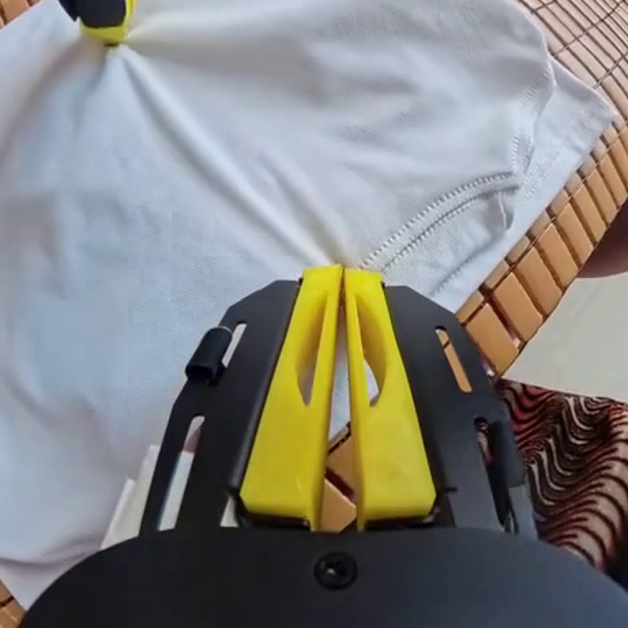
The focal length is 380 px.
camera to point column 337, row 109 distance pls
Use mm. Leave out the unit.
181
Which has more distance from the camera: point column 546, row 101 or point column 467, row 446?
point column 546, row 101
In this picture, how far from the camera is point column 124, row 121 (mm)? Leave out the unit.
158
